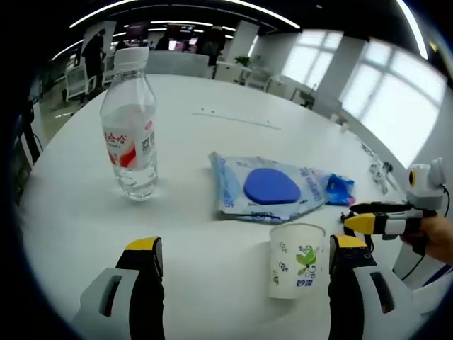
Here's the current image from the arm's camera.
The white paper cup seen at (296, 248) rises 2.6 inches from the tabletop.
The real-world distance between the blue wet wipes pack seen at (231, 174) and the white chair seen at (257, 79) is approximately 122.0 inches.
